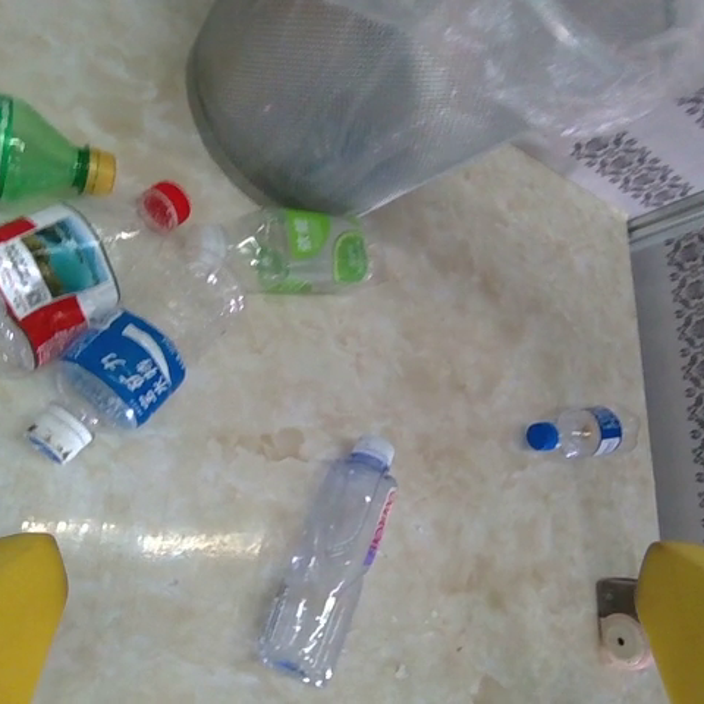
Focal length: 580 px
To list the bottle at (319, 594) after the red cap at (166, 204) when naming things across the image from one edge to the other, which edge, right or left, do you begin at?
Answer:
left
If someone said the bottle at (319, 594) is to the right of the red cap at (166, 204) in this photo, would they be wrong?
Answer:
no
